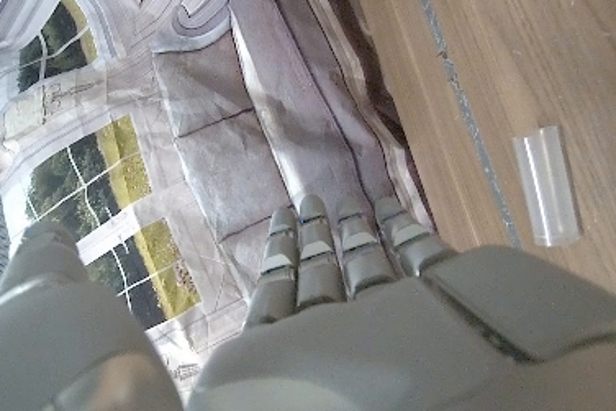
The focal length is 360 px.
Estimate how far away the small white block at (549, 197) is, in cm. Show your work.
Real size ≈ 6.4 cm
Opposite edges: (535, 131), (559, 244)
Size in pixels = √((559 − 535)² + (244 − 131)²) = 116 px
Depth = focal length × real size ÷ size in pixels = 360 × 6.4 ÷ 116 = 19.9 cm
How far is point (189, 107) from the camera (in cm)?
64.2
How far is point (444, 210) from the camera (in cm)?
48.2
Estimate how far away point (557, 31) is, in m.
0.183
